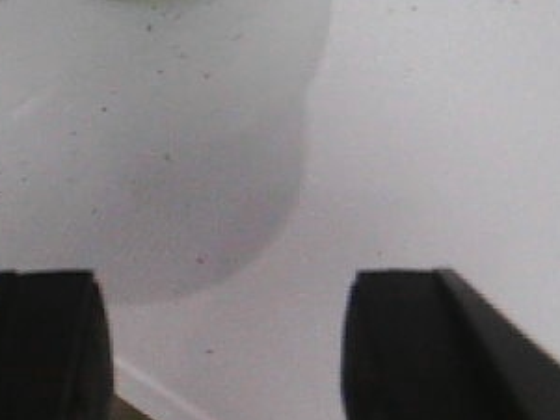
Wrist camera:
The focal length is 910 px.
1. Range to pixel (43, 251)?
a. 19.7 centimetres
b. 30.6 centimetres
b
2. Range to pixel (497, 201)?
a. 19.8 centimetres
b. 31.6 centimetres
b
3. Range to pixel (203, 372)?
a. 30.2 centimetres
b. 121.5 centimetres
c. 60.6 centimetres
a
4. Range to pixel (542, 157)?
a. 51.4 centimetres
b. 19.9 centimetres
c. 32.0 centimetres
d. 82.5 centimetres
c
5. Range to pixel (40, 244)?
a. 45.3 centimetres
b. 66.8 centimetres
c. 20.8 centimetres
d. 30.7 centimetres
d
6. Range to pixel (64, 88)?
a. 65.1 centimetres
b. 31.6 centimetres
b
